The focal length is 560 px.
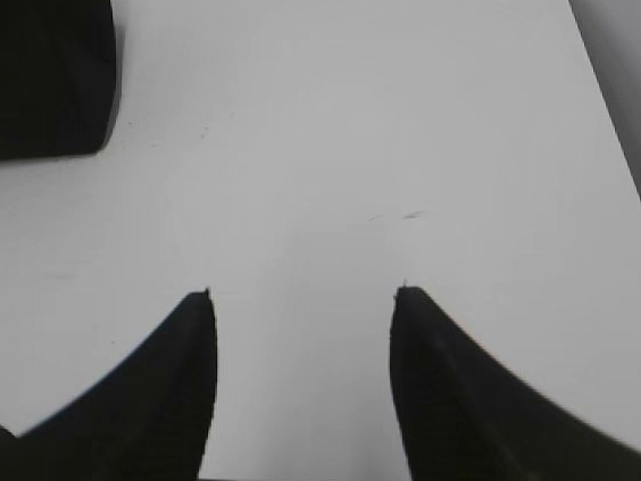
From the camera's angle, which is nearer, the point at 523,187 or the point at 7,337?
the point at 7,337

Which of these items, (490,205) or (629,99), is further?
(629,99)

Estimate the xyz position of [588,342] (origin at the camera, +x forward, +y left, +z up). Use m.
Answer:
(0.353, -0.165, -0.063)

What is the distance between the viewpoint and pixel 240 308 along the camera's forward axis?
0.349 m

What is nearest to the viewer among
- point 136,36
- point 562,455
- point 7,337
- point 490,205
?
point 562,455

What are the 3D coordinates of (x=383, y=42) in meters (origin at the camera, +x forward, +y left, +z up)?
(0.487, -0.056, 0.174)

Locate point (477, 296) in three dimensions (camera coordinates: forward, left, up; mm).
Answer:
(364, -102, -36)

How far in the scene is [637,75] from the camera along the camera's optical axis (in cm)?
49.8

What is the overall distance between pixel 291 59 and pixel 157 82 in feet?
0.370

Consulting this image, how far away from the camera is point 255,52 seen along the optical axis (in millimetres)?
472

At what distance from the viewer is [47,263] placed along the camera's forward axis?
14.13 inches

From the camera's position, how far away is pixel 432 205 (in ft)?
1.311

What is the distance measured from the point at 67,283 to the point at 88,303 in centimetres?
2.0

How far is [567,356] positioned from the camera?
347mm

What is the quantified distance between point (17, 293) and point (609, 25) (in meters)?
0.544

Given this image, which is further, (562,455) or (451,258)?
(451,258)

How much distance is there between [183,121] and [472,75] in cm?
24.4

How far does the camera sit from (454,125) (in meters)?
0.442

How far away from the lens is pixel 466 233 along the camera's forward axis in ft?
1.276

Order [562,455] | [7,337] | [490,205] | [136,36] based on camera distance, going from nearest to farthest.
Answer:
[562,455] → [7,337] → [490,205] → [136,36]

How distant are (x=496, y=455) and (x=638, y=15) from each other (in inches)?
21.38

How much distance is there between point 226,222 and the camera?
15.02 inches

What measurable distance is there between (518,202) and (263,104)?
0.209 m
